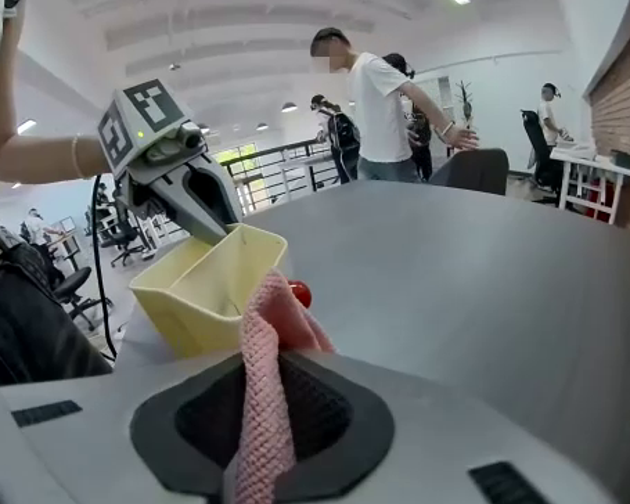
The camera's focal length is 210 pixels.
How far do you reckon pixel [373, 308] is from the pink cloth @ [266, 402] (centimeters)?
Roughly 17.4 cm
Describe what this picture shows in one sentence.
A gripper holds a pink cloth over a grey table while another gripper reaches into a pale yellow container, with several people in a bright open office behind.
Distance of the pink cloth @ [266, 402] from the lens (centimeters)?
Roughly 7.6 cm
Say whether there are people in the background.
Yes, there are.
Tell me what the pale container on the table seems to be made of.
Plastic
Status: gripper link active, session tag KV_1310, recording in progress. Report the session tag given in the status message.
KV_1310
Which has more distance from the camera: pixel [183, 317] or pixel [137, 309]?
Pixel [137, 309]
